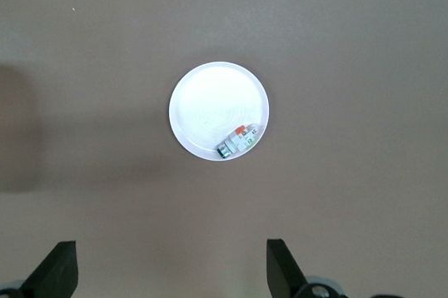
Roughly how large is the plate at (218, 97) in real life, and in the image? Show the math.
Real size ≈ 18.5 cm
Edges: (169, 111), (268, 111)
Size in pixels = 268 − 169 = 99 px
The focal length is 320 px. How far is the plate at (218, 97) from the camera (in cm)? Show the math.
Depth = focal length × real size / size in pixels = 320 × 18.5 / 99 = 59.8 cm
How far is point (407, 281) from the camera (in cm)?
67.9
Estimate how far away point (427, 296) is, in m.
0.686
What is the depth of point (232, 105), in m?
0.608
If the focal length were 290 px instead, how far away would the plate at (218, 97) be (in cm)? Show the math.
Depth = focal length × real size / size in pixels = 290 × 18.5 / 99 = 54.2 cm
